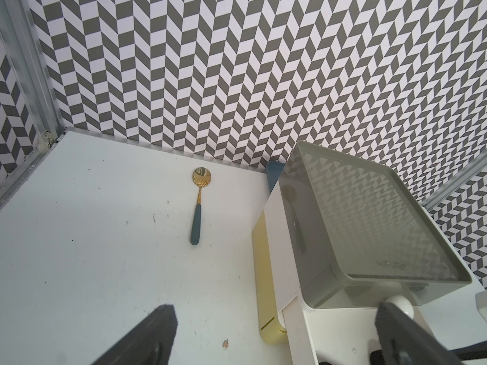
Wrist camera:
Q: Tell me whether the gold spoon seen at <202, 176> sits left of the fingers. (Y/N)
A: Y
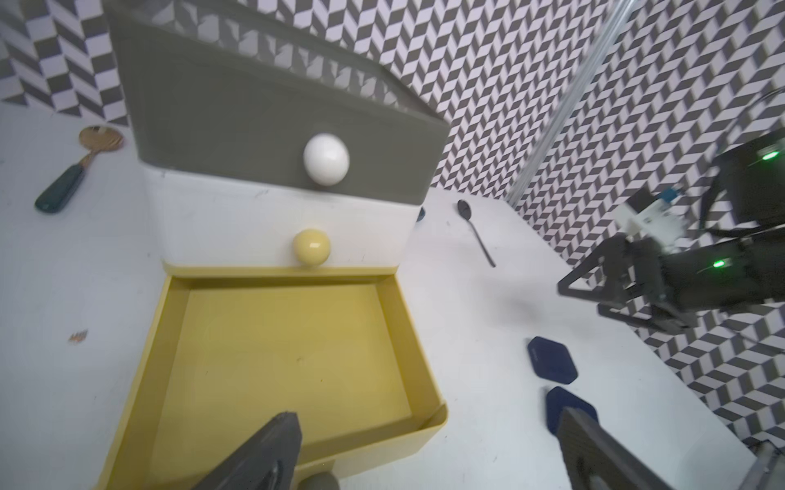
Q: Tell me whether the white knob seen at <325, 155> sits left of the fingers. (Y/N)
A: Y
